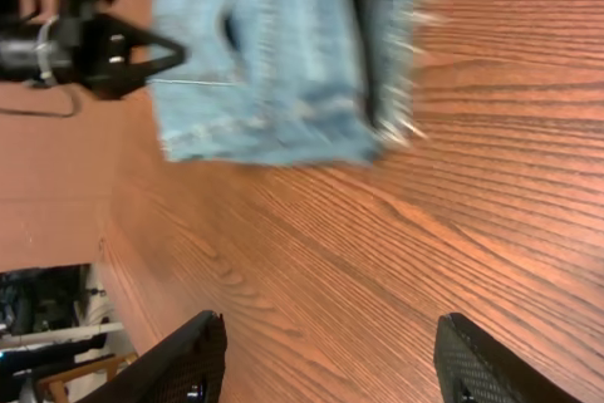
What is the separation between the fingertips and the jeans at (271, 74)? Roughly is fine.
About 0.33 m straight-line.

